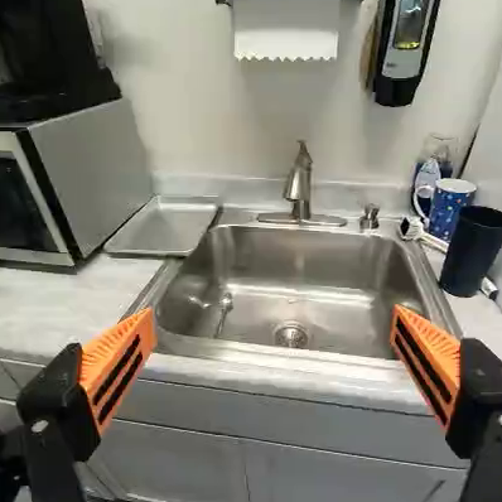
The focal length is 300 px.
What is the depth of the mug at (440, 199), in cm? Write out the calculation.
Real span ≈ 12.7 cm
Opposite edges: (427, 226), (451, 179)
Span in pixels = √((451 − 427)² + (226 − 179)²) = 53 px
Distance = focal length × real span ÷ span in pixels = 300 × 12.7 ÷ 53 = 71.9 cm
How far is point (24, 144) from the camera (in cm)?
52.1
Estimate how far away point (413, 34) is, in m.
0.617
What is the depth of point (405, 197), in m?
0.885
